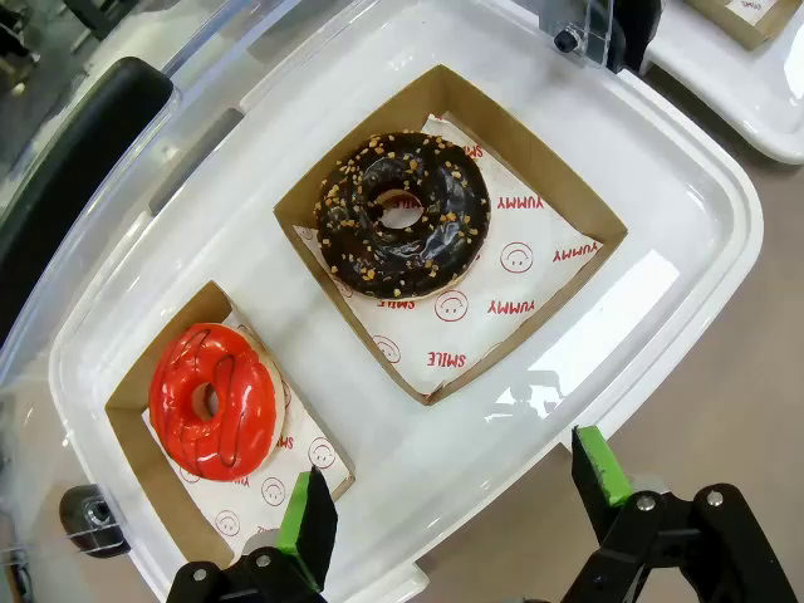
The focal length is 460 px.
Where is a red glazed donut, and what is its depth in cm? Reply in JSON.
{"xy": [221, 446], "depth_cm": 23.2}
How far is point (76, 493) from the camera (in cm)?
24.3
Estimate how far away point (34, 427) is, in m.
0.318
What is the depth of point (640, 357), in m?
0.204
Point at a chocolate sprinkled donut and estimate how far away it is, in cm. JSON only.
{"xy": [386, 263], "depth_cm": 22.4}
